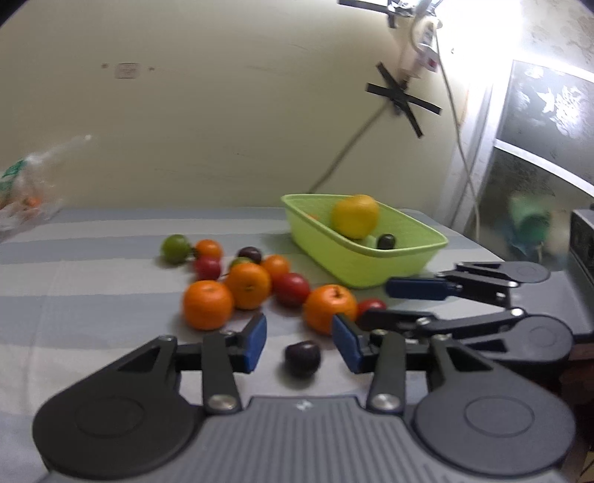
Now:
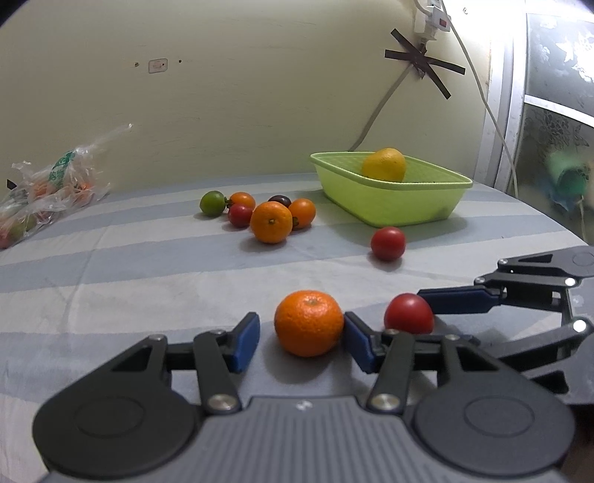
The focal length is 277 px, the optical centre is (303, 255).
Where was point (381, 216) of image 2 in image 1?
[358, 279]
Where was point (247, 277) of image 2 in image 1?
hidden
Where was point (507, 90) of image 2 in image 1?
[478, 133]
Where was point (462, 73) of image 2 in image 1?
[438, 113]
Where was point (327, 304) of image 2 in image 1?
hidden
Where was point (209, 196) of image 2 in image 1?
[173, 241]
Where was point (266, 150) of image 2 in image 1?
[229, 179]
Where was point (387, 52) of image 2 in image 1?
[369, 86]
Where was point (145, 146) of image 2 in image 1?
[102, 162]
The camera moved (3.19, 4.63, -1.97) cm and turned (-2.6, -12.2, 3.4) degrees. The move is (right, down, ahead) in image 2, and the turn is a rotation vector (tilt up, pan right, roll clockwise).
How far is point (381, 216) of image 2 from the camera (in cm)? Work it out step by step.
In image 1: (358, 279)
Lens distortion: small
Corrected for the turn = (358, 279) rotated by (2.6, 12.2, -3.4) degrees = (424, 262)
Disparity in y = 262 − 216 = 46 px
Pixels from centre = 262 − 255 = 7 px
Depth = (focal length × move down − pixels from centre × move ahead) / disparity = (277 × 4.63 − 7 × (-1.97)) / 46 = (1282.51 − (-13.79)) / 46 = 1296.3 / 46 = 28.2 cm
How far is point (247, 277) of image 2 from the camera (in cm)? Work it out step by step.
In image 1: hidden, so can't triangulate
Estimated depth ≈ 20.9 cm
